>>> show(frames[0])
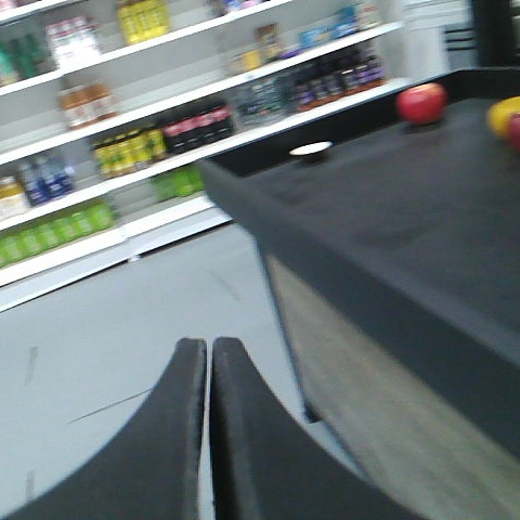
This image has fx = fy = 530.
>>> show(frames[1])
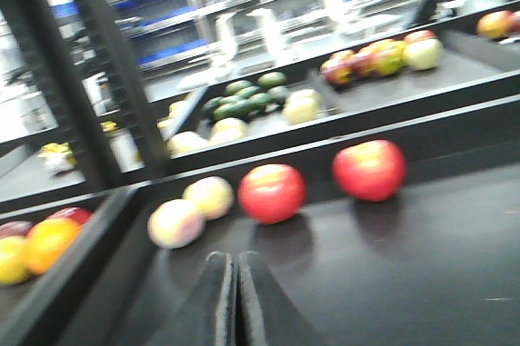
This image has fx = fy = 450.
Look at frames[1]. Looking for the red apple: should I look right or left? right
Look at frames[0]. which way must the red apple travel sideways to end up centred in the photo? left
